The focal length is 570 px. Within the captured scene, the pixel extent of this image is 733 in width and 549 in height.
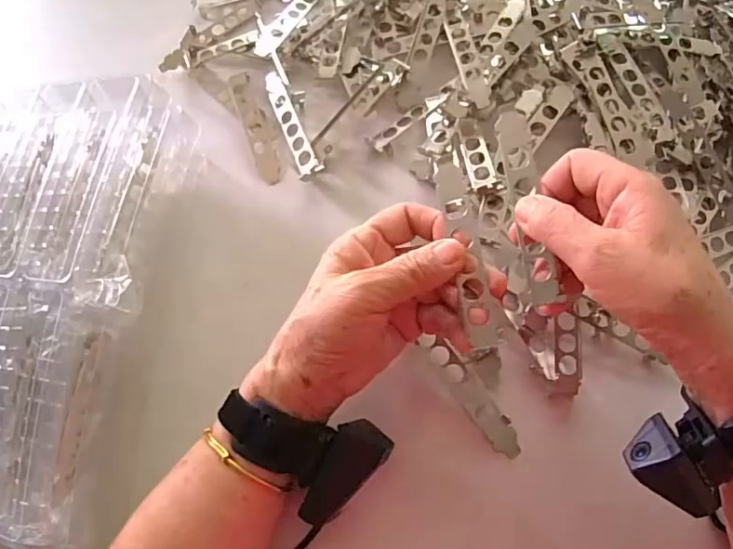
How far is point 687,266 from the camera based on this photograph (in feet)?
0.760

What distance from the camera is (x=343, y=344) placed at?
0.317 metres

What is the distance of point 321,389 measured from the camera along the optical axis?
0.328 m

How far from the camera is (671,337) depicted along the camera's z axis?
9.34 inches

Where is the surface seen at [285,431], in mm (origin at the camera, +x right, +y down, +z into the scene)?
(-47, 89, 316)

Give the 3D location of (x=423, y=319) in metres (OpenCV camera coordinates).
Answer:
(0.036, 0.028, 0.356)

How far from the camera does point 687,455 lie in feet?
0.786

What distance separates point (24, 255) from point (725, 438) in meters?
0.465

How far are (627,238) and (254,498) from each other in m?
0.251

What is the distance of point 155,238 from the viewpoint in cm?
43.3

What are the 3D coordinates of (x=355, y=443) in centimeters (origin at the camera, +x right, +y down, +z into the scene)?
(-0.7, 10.0, 32.8)

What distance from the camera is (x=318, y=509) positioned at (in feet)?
1.092

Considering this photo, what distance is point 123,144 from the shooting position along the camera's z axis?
396 mm

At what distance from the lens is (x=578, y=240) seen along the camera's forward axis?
0.259 metres

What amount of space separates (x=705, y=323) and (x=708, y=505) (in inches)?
4.45
